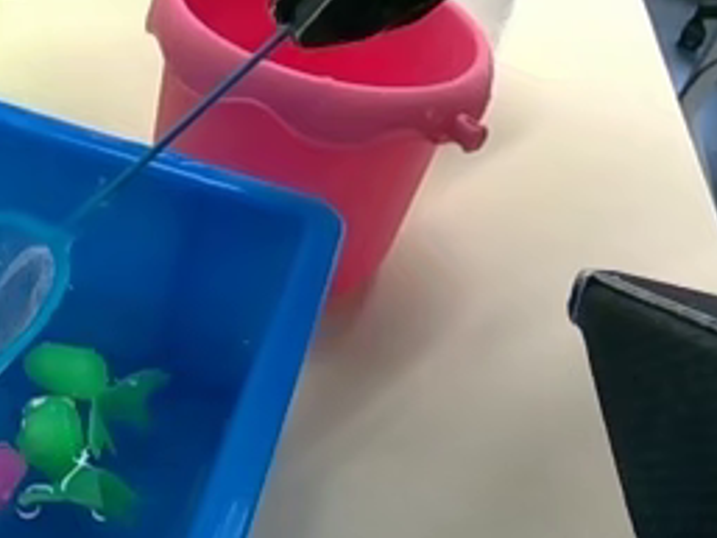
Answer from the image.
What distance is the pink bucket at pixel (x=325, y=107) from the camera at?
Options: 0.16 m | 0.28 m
0.28 m

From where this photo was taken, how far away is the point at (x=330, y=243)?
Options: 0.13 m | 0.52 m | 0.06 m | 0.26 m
0.26 m

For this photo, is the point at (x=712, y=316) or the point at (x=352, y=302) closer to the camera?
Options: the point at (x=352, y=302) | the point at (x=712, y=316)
the point at (x=712, y=316)

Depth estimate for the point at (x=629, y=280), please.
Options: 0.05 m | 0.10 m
0.10 m

